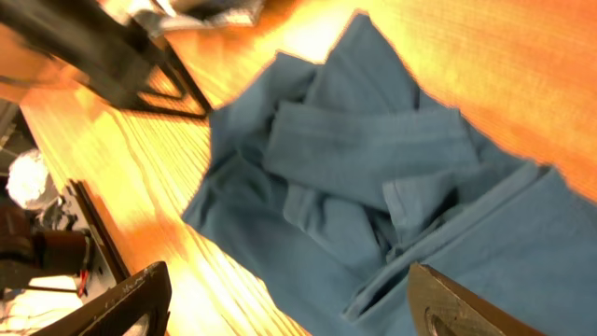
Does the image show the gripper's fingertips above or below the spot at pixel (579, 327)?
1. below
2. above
2.
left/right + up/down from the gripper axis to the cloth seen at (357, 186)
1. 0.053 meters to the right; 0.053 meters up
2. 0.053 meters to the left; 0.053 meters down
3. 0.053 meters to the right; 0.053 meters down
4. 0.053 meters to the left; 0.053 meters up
3.
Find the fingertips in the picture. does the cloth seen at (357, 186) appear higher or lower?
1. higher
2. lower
1.
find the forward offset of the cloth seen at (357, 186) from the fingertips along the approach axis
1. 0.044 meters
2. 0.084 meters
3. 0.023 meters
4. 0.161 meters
4.
